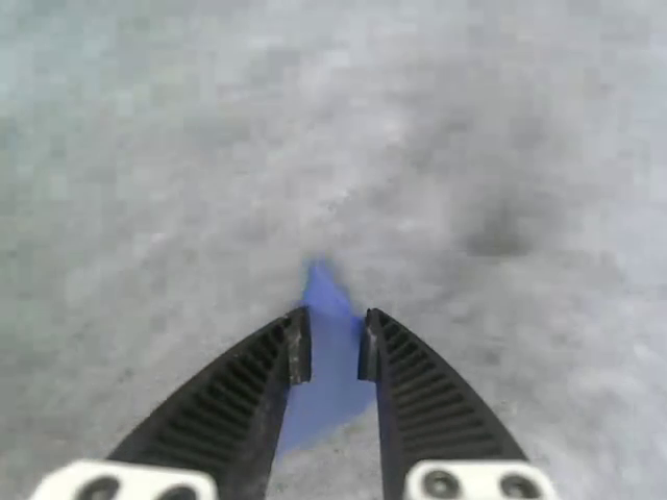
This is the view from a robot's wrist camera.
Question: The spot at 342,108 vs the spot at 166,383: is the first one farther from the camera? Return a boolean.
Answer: False

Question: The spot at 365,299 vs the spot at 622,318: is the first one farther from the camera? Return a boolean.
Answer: False

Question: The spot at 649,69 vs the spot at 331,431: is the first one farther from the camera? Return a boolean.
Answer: False

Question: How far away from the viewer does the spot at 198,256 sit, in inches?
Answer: 4.6 inches

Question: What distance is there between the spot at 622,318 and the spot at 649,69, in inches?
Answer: 3.1 inches

